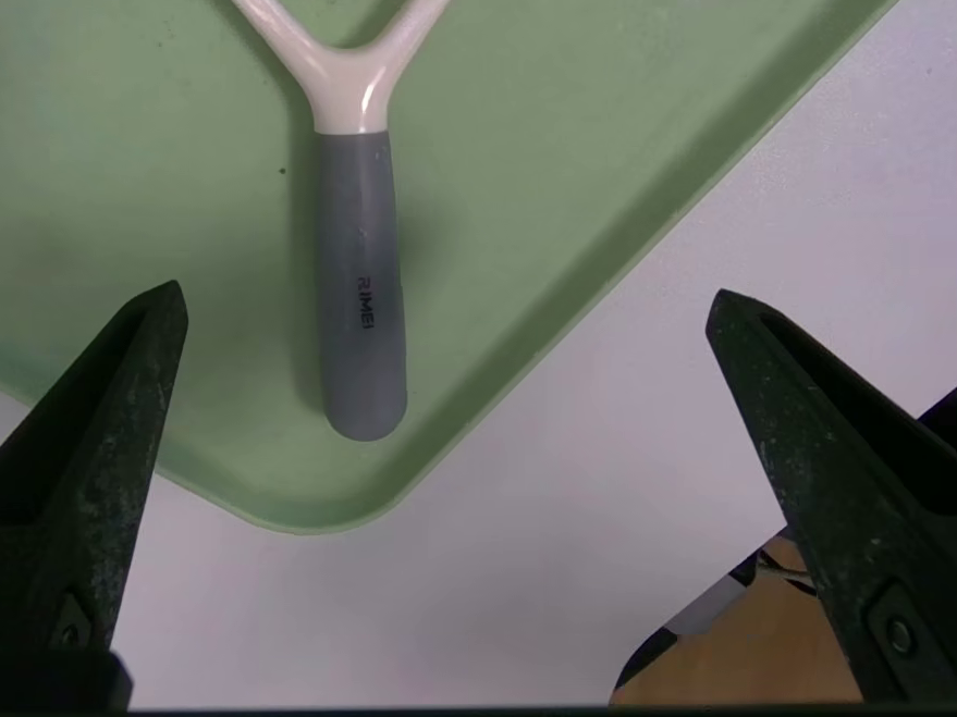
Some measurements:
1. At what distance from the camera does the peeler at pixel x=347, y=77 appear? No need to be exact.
15 cm.
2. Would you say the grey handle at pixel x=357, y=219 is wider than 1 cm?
Yes.
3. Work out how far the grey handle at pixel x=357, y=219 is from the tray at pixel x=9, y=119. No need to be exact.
8 cm.
